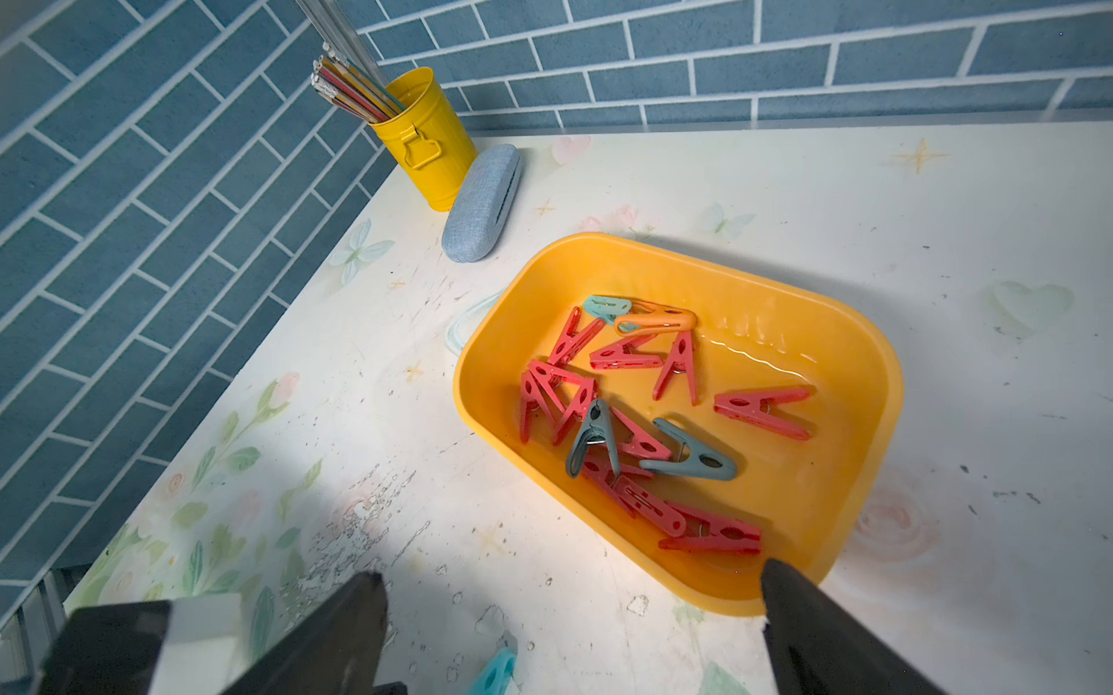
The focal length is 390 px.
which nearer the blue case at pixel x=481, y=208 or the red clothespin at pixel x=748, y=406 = red clothespin
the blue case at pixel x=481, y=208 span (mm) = 153
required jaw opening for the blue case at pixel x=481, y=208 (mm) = 61
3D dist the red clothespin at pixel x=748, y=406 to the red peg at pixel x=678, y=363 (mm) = 55
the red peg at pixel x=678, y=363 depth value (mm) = 291
